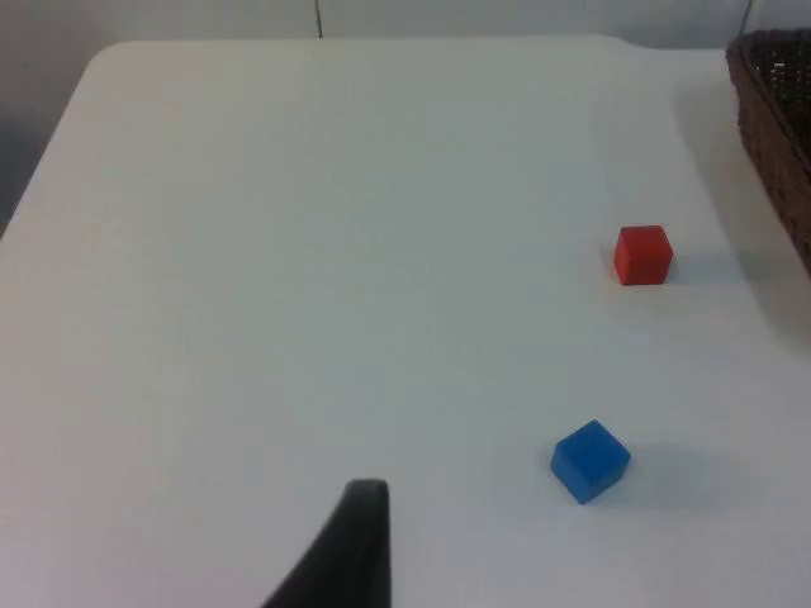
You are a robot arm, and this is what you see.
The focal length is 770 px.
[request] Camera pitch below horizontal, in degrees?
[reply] 49
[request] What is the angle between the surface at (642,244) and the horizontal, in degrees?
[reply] 4
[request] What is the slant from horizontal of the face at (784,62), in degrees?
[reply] 77
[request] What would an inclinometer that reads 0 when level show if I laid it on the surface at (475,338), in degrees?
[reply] 0
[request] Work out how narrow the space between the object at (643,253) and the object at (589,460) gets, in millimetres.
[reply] 132
